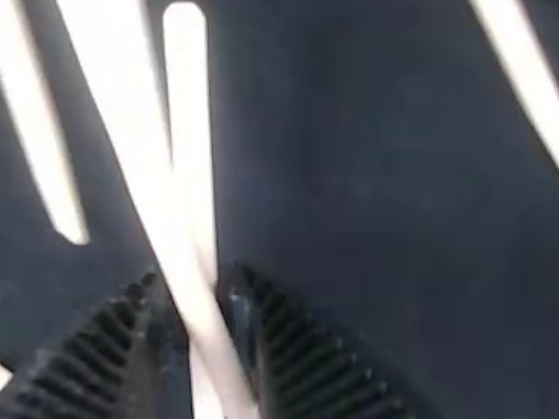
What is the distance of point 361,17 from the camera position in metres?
0.137

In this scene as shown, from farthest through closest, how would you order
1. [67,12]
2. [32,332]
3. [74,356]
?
[32,332], [67,12], [74,356]

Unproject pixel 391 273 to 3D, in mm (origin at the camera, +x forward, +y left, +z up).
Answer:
(164, -27, -15)

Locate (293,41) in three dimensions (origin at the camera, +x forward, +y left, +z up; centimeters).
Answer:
(13.8, -0.3, 3.4)

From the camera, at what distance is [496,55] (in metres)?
0.141

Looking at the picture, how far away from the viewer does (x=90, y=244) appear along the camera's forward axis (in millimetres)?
158

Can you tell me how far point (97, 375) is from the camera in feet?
0.330

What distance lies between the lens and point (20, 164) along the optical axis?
5.85 inches

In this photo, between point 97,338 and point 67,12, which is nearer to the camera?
point 97,338

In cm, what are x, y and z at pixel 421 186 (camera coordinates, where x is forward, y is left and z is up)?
(15.4, -3.2, 0.5)

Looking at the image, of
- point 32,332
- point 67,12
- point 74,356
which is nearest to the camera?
point 74,356

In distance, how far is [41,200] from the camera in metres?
0.153

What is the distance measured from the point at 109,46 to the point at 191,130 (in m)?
0.023

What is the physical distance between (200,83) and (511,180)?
72 millimetres

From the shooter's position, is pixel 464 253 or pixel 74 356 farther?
pixel 464 253

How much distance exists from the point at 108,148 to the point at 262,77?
3.7 centimetres

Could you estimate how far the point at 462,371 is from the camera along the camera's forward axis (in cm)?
17.8

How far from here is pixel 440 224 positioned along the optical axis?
159mm

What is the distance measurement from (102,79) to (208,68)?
0.072 ft

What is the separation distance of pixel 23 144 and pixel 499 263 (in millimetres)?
112

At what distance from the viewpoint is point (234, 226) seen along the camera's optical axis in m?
0.157

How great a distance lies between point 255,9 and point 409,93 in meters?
0.037
